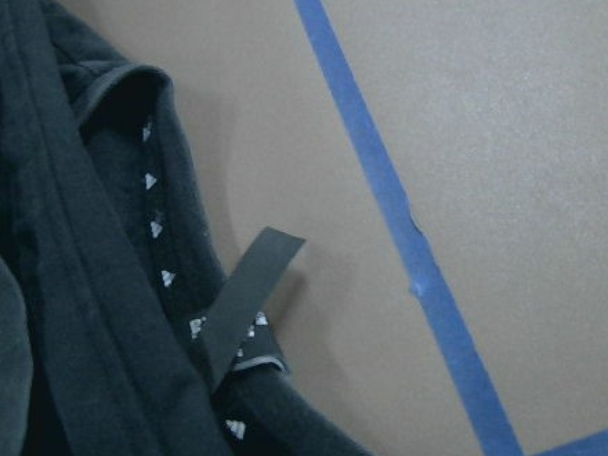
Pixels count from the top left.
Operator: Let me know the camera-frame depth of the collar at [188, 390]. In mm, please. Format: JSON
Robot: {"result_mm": 180}
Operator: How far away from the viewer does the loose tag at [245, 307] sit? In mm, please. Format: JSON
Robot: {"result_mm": 195}
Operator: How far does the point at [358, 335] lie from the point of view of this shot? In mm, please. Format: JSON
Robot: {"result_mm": 195}
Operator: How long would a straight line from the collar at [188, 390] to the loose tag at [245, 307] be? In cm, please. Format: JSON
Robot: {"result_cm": 3}
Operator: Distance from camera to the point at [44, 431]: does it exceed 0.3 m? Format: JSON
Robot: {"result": false}
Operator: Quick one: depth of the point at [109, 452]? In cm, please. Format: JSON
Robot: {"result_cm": 17}
